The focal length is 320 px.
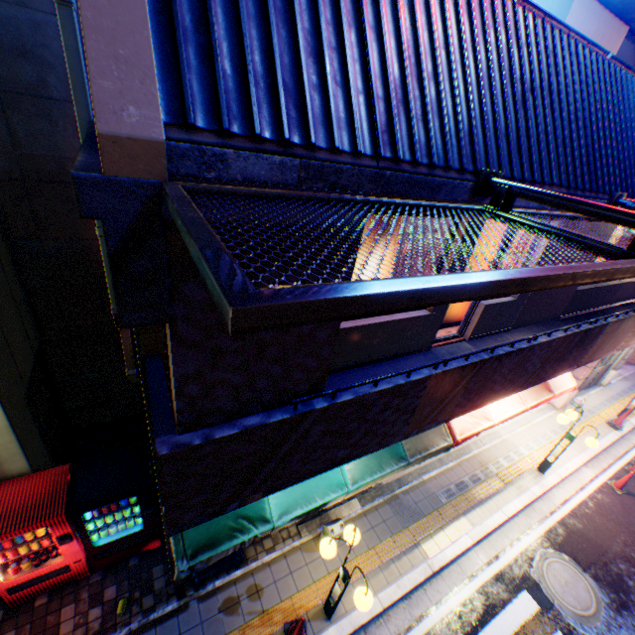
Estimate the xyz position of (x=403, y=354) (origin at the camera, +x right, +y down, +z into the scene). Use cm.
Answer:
(153, 66, 564)

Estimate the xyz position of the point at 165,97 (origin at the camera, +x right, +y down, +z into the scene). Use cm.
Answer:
(-69, -100, 145)

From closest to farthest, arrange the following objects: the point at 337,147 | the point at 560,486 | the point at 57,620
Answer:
the point at 337,147
the point at 57,620
the point at 560,486

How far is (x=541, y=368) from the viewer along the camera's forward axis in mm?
5520

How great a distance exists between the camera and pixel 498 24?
9.10 ft

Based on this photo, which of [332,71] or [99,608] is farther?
[99,608]

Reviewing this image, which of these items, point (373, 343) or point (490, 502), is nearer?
point (373, 343)

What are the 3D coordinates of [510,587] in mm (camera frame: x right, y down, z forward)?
(4219, 5911, 6941)

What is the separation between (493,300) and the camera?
640 cm

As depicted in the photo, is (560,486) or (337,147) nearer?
(337,147)

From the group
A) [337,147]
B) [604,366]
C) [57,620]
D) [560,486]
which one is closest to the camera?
[337,147]

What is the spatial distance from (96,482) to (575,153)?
7.97 meters

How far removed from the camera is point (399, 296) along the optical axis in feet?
2.78

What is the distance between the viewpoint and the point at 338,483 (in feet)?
16.9

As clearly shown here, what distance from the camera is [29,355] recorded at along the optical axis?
571 centimetres

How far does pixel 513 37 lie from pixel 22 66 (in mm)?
6352

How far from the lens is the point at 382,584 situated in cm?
641

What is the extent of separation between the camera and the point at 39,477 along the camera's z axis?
5.12 metres

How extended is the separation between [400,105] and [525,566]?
32.4ft

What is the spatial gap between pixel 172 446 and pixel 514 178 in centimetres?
356

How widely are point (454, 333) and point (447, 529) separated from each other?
4790 millimetres

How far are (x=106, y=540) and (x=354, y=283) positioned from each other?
24.1 feet

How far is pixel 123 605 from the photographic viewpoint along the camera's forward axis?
546 centimetres
